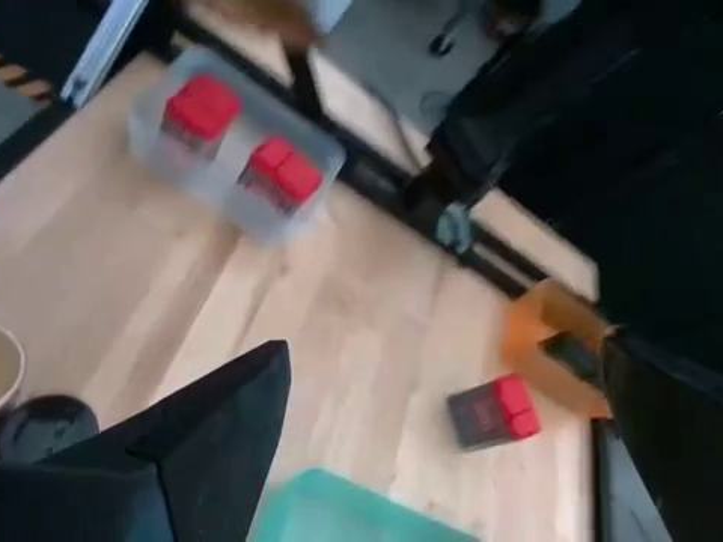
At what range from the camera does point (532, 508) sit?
55.8 cm

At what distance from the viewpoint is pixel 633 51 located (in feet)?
1.44

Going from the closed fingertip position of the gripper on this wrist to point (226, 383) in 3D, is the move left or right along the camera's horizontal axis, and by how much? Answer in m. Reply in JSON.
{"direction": "left", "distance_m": 0.040}

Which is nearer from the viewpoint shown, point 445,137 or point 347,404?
point 347,404

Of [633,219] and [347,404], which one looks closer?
[347,404]

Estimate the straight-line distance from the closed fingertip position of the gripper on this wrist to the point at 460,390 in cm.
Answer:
49.1

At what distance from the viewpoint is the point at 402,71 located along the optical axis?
7.488ft

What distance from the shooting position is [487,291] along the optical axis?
673 millimetres

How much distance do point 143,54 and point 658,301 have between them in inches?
56.22

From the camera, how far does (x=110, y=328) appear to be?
0.40m

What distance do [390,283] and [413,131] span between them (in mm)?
265

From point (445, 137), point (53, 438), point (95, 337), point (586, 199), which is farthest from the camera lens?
point (586, 199)

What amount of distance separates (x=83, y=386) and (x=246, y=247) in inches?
7.46

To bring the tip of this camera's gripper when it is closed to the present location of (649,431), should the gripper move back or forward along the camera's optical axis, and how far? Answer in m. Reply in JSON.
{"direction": "back", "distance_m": 0.027}

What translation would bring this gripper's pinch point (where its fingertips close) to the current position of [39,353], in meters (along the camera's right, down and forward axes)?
(-0.252, 0.041, 0.263)

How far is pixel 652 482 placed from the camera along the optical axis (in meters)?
0.08

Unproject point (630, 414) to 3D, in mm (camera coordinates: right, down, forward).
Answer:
(51, 27, 89)

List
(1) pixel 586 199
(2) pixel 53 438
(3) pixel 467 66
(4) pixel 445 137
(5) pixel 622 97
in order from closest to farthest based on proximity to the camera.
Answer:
(2) pixel 53 438 → (4) pixel 445 137 → (5) pixel 622 97 → (1) pixel 586 199 → (3) pixel 467 66

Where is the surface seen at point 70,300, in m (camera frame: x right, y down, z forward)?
(-0.227, 0.023, 0.397)

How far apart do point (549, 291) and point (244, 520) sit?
62.5cm

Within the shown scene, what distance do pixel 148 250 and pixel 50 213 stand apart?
7.8 cm

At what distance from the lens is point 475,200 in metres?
0.59

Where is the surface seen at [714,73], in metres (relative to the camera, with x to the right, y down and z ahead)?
(0.786, -0.441, 1.027)

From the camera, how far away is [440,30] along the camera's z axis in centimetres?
264.5

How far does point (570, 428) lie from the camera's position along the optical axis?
25.55 inches

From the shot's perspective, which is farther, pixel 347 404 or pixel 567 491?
pixel 567 491

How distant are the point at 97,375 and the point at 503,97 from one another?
1.535ft
